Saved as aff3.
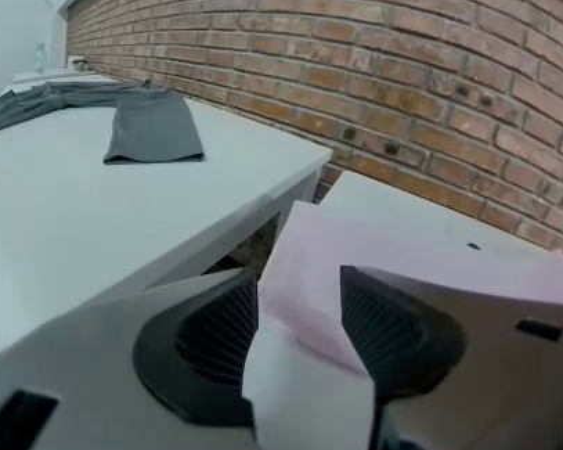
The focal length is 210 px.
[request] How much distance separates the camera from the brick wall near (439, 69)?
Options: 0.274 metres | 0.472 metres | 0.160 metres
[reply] 0.274 metres
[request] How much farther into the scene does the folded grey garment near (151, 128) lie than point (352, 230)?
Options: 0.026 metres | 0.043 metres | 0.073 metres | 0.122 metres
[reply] 0.122 metres
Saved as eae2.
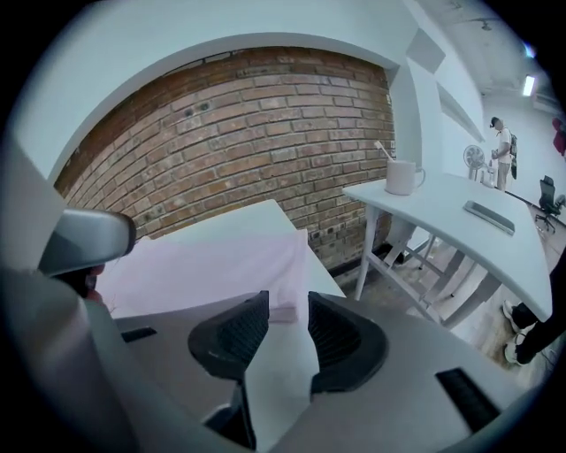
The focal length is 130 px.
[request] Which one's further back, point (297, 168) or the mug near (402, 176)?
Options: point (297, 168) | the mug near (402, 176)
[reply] point (297, 168)
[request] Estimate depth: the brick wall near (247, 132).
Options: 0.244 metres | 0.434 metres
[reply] 0.434 metres
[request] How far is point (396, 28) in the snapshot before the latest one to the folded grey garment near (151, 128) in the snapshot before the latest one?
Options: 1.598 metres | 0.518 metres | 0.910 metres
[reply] 0.518 metres
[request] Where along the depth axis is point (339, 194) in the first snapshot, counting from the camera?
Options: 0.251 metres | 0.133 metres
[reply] 0.251 metres
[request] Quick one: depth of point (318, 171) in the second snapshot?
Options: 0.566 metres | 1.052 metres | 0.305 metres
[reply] 0.566 metres
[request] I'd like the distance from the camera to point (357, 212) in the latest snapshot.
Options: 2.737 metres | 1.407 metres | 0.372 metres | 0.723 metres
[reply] 0.723 metres
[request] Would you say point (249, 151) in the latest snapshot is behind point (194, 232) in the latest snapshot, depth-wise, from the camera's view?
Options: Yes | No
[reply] Yes
